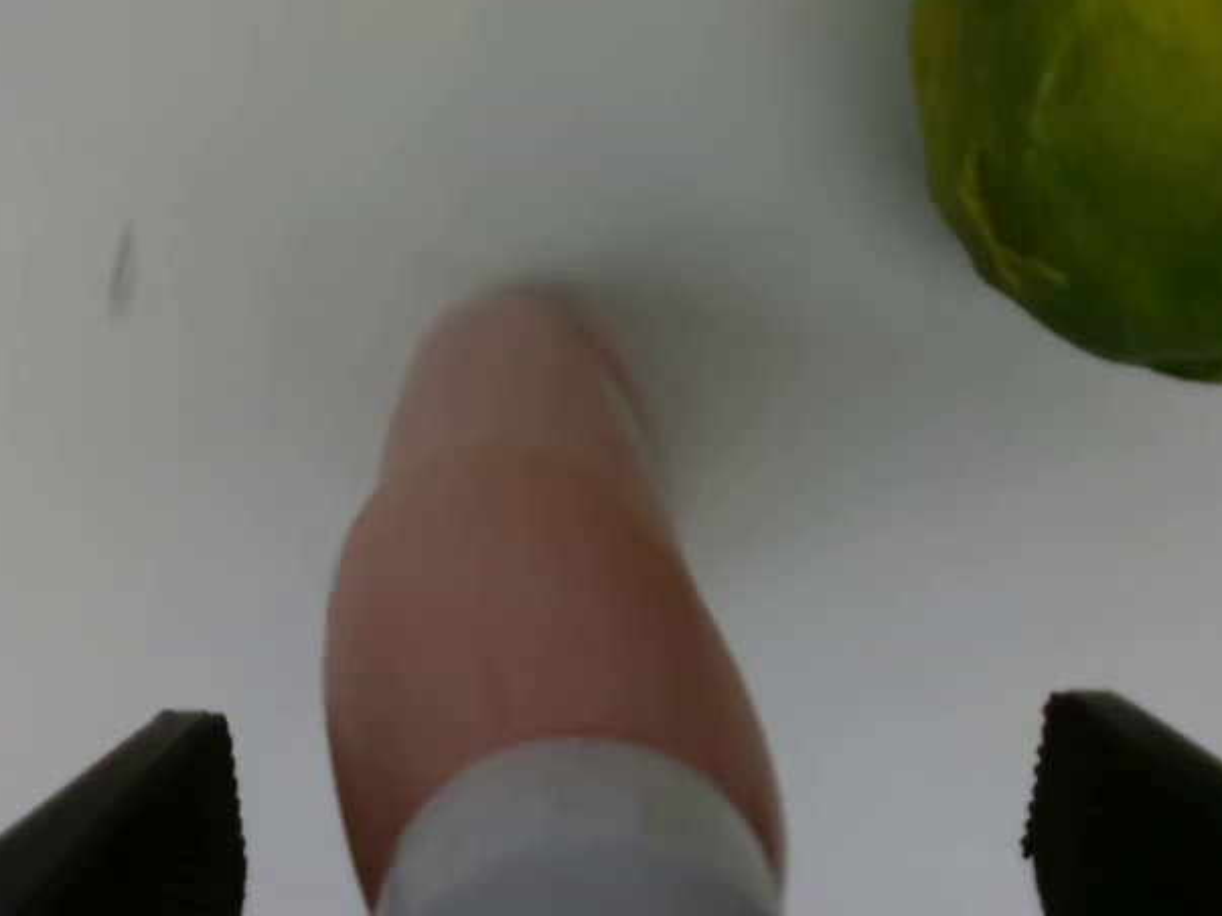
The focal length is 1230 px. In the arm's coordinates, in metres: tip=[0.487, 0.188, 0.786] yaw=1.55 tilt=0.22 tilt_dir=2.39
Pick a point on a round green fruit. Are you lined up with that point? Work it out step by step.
Round green fruit: pixel (1095, 144)
Spot straight below the gripper: (583, 580)
Error right in the image ≈ 0.045 m
Error up in the image ≈ 0.058 m
Image right, in the arm's axes = (cos(yaw), sin(yaw)) = (cos(1.55), sin(1.55)) = (0.021, 1.000)
Image up, in the arm's axes = (-sin(yaw), cos(yaw)) = (-1.000, 0.021)
Move = error right * image right + error up * image up = 0.045 * (0.021, 1.000) + 0.058 * (-1.000, 0.021) = (-0.057, 0.046) m
New position = tip + move = (0.487, 0.188) + (-0.057, 0.046) = (0.430, 0.234) m
Length of the move = sqrt((-0.057)^2 + 0.046^2) = 0.073 m
Lined up (within 0.02 m)? 0.073 >= 0.02, so no
